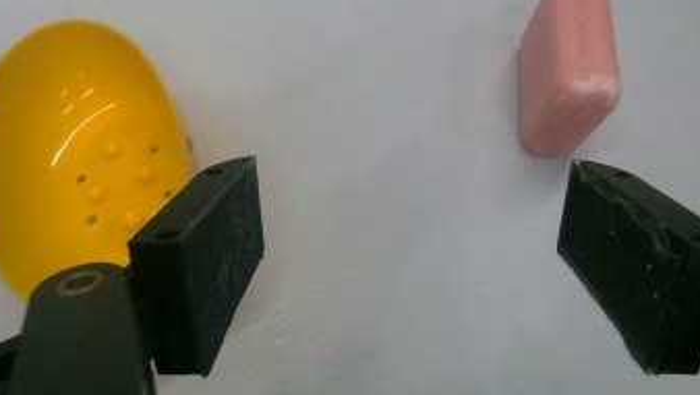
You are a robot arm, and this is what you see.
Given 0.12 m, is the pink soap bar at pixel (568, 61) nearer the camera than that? no
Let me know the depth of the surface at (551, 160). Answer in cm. 22.5
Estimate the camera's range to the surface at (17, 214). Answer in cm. 17.3
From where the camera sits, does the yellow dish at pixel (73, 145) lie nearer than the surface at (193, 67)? yes
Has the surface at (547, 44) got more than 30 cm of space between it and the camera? no
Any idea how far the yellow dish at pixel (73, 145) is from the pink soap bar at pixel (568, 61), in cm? 21.4
